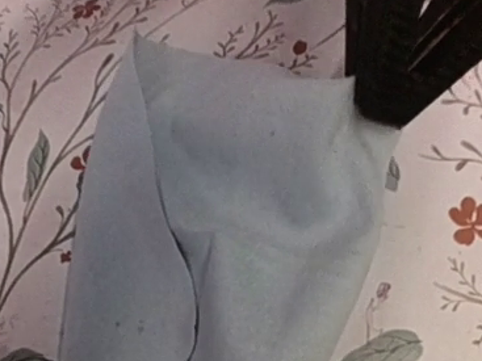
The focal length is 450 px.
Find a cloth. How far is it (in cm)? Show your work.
Pixel: (243, 238)
Edges: (76, 231), (360, 290)
Size in the image = sqrt((360 - 76)^2 + (290 - 231)^2) = 290 px
Real size ≈ 8.9 cm
Depth = focal length * real size / size in the image = 450 * 8.9 / 290 = 13.8 cm
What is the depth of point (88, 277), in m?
0.128
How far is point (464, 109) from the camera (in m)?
0.160
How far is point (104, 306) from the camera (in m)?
0.125
